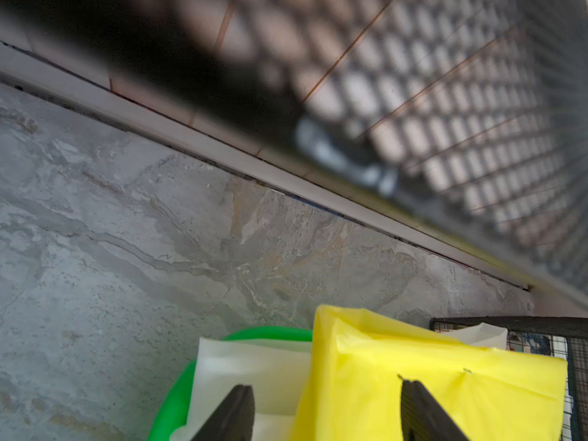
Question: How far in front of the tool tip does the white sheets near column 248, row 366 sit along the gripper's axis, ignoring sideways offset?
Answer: 1.6 in

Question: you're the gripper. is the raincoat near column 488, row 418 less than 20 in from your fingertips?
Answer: yep

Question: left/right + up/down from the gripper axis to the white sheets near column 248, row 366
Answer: 1.7 in left and 1.5 in down

